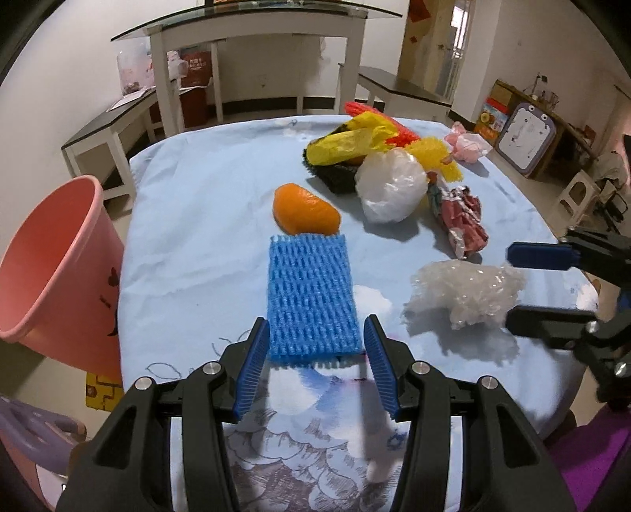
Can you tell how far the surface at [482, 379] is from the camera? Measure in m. Relative to the camera, the surface at [482, 379] sits at a depth of 0.063 m.
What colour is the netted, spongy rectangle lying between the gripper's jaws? Bright blue
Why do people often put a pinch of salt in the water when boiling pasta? It seasons the pasta as it cooks.
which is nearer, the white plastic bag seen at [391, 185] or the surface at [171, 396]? When the white plastic bag seen at [391, 185] and the surface at [171, 396] are compared by distance to the camera, the closer is the surface at [171, 396].
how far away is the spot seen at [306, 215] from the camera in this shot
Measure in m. The camera is separated from the spot seen at [306, 215] by 0.181 m.
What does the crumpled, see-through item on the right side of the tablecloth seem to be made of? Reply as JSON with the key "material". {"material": "plastic"}
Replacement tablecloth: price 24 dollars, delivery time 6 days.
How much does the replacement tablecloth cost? 24 dollars
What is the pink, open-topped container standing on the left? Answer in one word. Bucket
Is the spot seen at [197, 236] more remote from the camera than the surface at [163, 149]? Nope
